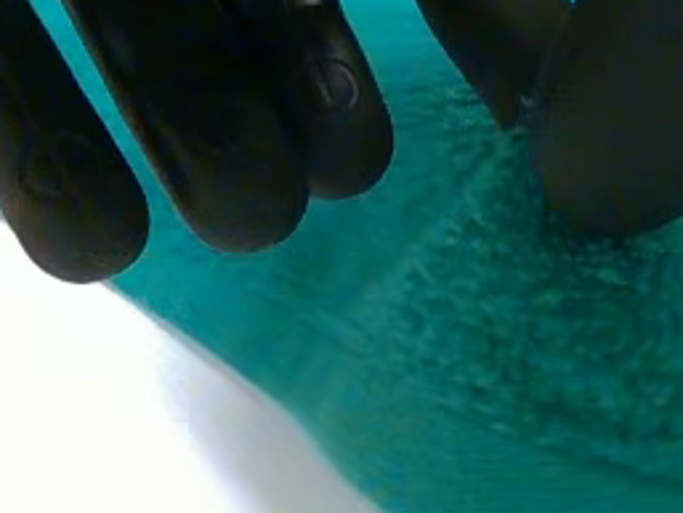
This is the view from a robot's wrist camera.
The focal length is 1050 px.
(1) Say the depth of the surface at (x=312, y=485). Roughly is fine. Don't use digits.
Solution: Twenty-four centimetres.
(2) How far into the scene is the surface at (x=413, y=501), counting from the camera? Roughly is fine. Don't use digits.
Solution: Twenty-two centimetres.
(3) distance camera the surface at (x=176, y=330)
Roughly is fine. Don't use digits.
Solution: Twenty-six centimetres.
